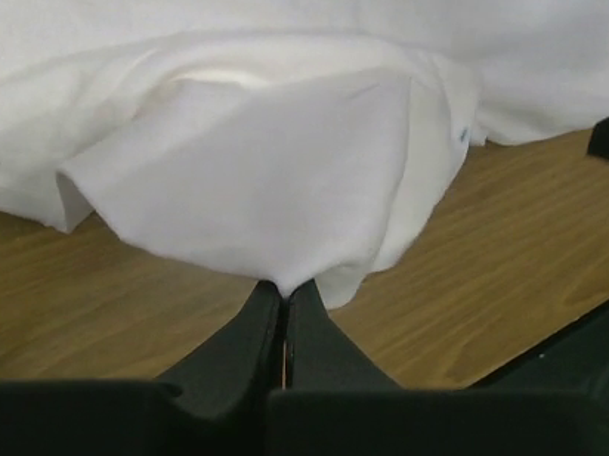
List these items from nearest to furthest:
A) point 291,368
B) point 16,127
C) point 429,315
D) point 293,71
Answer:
point 291,368, point 16,127, point 293,71, point 429,315

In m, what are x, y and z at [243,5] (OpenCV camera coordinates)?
(-0.027, -0.097, 0.248)

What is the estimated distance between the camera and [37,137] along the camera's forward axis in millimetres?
211

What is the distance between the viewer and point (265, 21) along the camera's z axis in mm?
254

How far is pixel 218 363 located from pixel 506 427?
6.1 cm

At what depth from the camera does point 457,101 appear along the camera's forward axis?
30.1 centimetres

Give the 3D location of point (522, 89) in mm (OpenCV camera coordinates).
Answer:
(129, -82, 337)

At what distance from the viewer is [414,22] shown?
29.3 centimetres

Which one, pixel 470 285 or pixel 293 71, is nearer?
pixel 293 71

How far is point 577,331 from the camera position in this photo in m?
0.39

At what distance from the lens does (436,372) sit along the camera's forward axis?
0.33 metres

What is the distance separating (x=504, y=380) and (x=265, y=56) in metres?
0.25

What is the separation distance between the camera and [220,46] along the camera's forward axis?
0.23m

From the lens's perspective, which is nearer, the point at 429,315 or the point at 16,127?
the point at 16,127

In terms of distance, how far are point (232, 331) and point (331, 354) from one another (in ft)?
0.07

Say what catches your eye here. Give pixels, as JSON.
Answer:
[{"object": "white cloth", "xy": [281, 173]}]

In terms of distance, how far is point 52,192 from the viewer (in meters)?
0.21

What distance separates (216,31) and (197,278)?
10.6 cm
